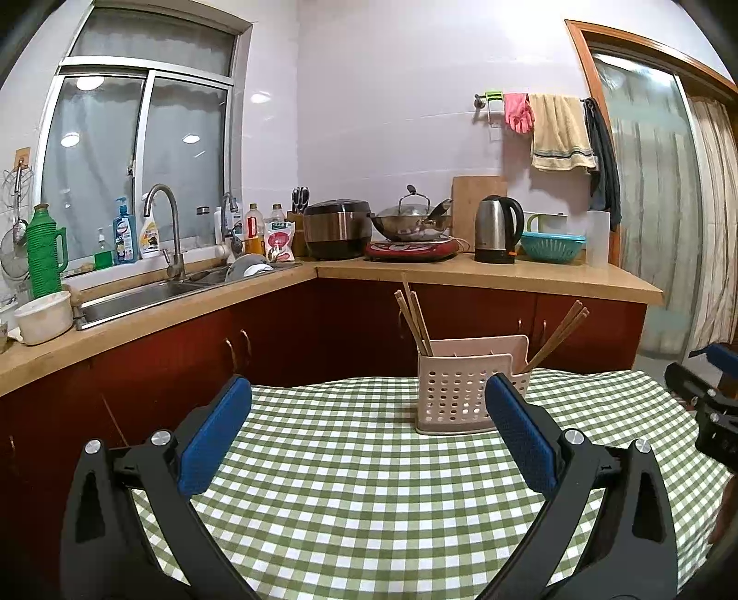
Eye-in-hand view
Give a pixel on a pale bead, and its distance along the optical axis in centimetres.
Not visible.
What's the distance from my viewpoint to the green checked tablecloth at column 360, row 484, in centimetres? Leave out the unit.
32.5
